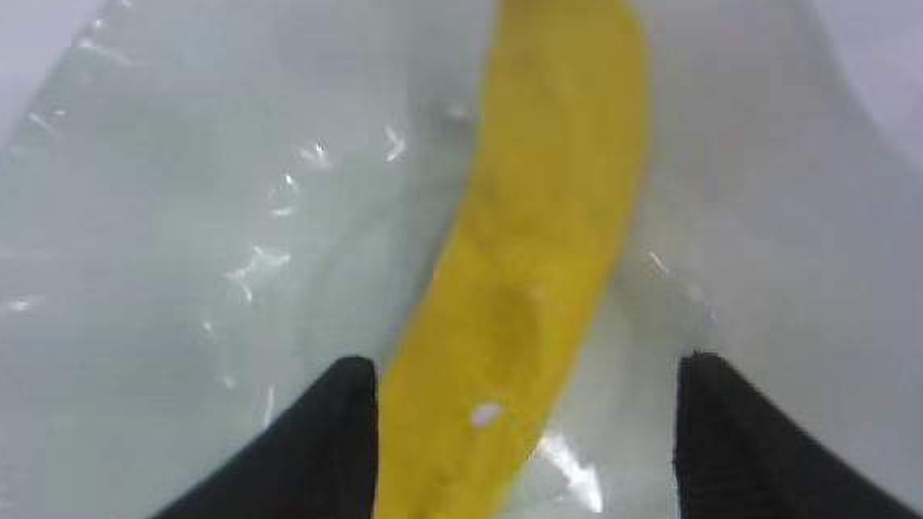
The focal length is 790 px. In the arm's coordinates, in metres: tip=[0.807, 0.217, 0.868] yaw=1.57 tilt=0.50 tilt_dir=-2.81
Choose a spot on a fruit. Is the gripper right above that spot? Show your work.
Fruit: at (535, 261)
Spot straight below the gripper: (570, 368)
Error right in the image ≈ -0.006 m
Error up in the image ≈ 0.024 m
Image right, in the arm's axes = (cos(yaw), sin(yaw)) = (cos(1.57), sin(1.57)) = (0.001, 1.000)
Image up, in the arm's axes = (-sin(yaw), cos(yaw)) = (-1.000, 0.001)
Move = error right * image right + error up * image up = -0.006 * (0.001, 1.000) + 0.024 * (-1.000, 0.001) = (-0.024, -0.006) m
Target = tip + move = (0.807, 0.217) + (-0.024, -0.006) = (0.783, 0.211) m
Distance to move = sqrt((-0.024)^2 + (-0.006)^2) = 0.025 m
Lined up (within 0.02 m)? 0.025 >= 0.02, so no
